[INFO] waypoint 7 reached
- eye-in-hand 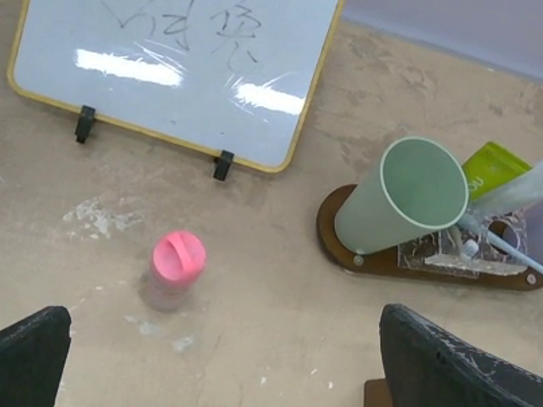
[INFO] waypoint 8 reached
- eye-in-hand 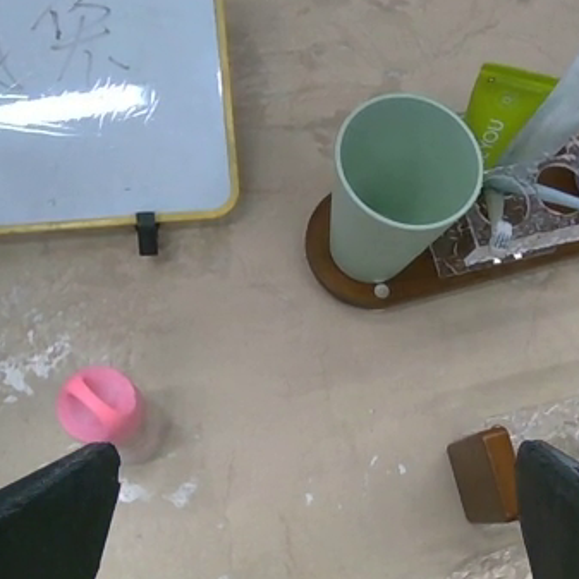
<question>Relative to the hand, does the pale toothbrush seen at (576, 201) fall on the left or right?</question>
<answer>Right</answer>
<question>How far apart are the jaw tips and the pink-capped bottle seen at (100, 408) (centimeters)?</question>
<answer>22.9 cm</answer>
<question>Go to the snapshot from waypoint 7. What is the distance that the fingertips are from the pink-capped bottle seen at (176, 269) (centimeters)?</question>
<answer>25.5 cm</answer>
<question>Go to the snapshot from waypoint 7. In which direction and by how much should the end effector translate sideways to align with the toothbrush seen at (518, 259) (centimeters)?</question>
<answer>26.9 cm to the right</answer>
